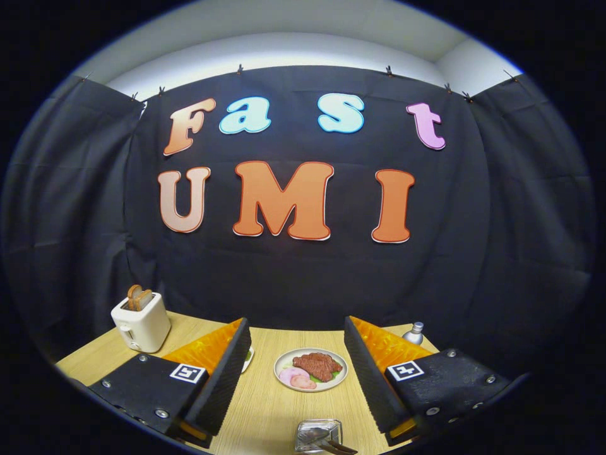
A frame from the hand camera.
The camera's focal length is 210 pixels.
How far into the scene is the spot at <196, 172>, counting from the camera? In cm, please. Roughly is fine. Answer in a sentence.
The distance from the camera to the spot at <196, 172> is 77 centimetres.
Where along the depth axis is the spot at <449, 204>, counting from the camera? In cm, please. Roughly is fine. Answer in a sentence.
The distance from the camera to the spot at <449, 204> is 70 centimetres.
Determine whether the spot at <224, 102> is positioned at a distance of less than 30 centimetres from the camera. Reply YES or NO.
NO
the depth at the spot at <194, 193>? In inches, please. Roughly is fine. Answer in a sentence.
The camera sees the spot at <194, 193> at a depth of 31 inches.
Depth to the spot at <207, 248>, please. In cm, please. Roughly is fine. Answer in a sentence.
From the viewpoint of this photo, the spot at <207, 248> is 79 centimetres away.
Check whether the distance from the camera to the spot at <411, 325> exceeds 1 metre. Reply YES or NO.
NO
